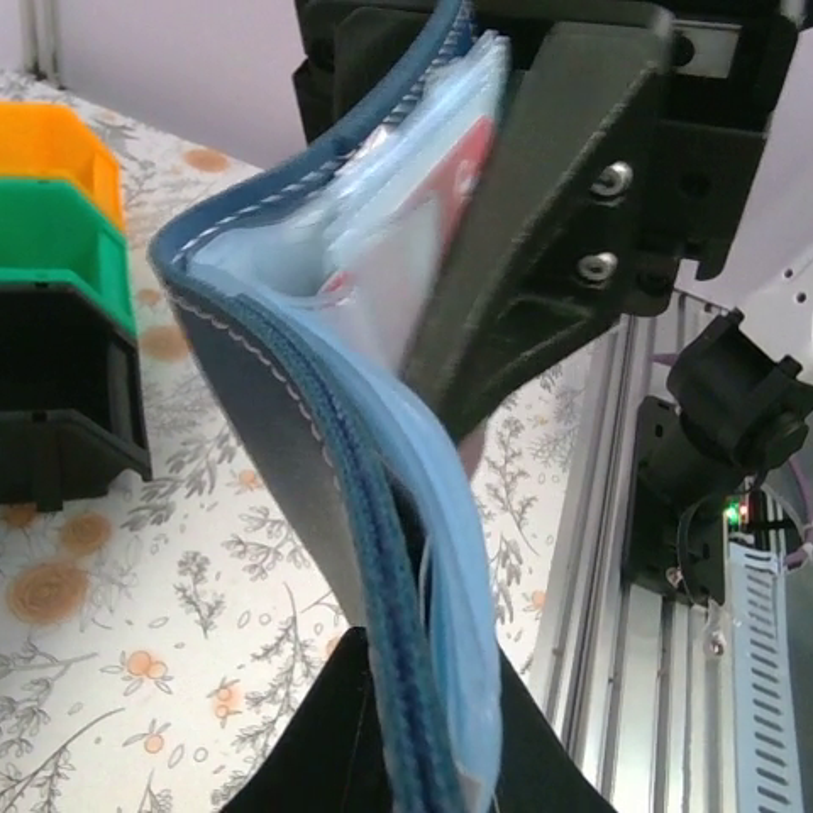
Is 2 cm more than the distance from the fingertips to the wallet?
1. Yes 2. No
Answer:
2
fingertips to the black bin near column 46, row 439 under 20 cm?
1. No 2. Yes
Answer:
1
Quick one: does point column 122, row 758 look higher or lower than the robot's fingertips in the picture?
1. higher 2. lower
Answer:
2
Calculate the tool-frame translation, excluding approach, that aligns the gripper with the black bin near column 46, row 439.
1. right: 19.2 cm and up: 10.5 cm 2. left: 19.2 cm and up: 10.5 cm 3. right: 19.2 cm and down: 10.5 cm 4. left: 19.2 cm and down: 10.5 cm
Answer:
4
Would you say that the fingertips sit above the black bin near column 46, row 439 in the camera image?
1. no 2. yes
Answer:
1
